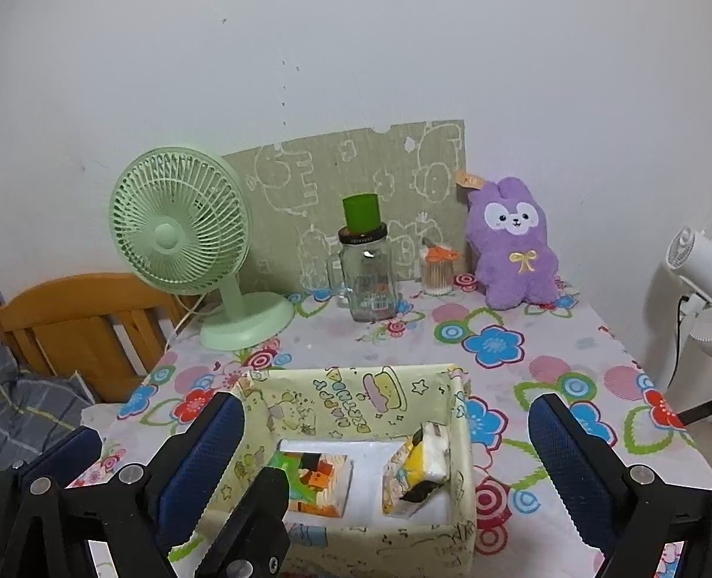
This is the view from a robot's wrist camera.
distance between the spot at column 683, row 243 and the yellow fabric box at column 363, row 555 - 71.4 centimeters
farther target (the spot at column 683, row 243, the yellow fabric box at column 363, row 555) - the spot at column 683, row 243
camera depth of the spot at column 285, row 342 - 54.6 centimeters
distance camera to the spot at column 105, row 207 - 65.0 centimeters
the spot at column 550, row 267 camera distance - 50.4 centimeters
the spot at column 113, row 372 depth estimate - 81.2 centimeters
